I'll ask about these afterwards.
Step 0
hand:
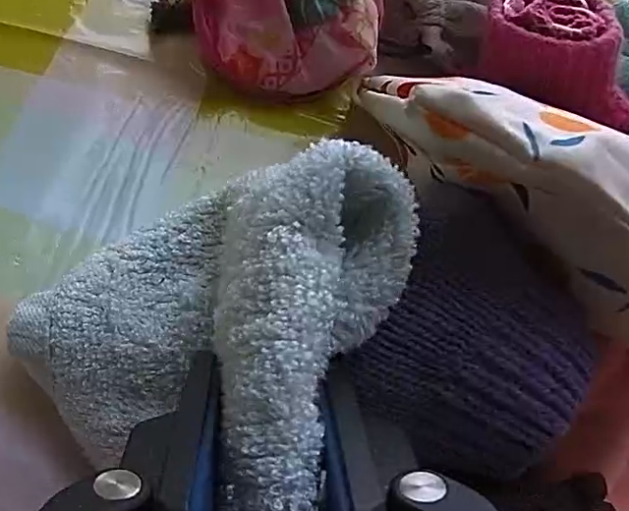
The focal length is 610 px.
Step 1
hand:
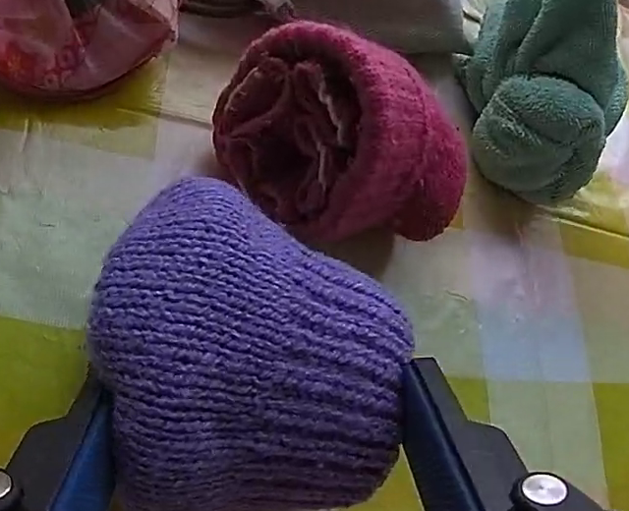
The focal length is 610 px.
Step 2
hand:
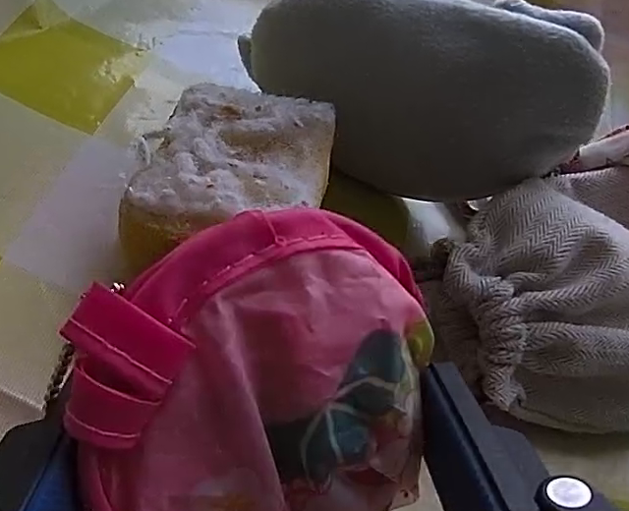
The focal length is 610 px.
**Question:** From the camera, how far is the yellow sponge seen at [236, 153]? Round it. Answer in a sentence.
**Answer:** The camera sees the yellow sponge seen at [236, 153] at a depth of 6 inches.

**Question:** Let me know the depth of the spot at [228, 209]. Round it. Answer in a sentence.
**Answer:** In camera coordinates, the spot at [228, 209] has a depth of 6 inches.

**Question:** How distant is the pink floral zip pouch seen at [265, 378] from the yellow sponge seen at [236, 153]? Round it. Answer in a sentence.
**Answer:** The pink floral zip pouch seen at [265, 378] lies at a distance from the yellow sponge seen at [236, 153] of about 3 inches.

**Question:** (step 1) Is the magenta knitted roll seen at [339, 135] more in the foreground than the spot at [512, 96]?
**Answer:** yep

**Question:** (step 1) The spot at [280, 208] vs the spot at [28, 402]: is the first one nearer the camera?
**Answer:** nope

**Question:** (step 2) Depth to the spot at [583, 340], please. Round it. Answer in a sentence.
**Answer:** The camera's distance to the spot at [583, 340] comes out to 7 inches.

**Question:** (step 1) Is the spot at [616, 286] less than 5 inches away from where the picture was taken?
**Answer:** nope

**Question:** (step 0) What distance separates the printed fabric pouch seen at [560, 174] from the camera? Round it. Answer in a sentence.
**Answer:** The camera sees the printed fabric pouch seen at [560, 174] at a depth of 5 inches.

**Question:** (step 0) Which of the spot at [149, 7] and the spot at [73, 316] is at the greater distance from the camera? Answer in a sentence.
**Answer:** Checking the spot at [149, 7] against the spot at [73, 316], the farther from the camera turns out to be the spot at [149, 7].

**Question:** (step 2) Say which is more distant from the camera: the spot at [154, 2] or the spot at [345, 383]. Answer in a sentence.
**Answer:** Depth comparison of the spot at [154, 2] and the spot at [345, 383]: the farther is the spot at [154, 2].

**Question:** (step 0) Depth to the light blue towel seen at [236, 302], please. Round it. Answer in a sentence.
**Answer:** The light blue towel seen at [236, 302] lies at roughly 4 inches from the camera.

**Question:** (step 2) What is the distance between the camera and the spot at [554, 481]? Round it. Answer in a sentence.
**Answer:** The camera's distance to the spot at [554, 481] comes out to 3 inches.

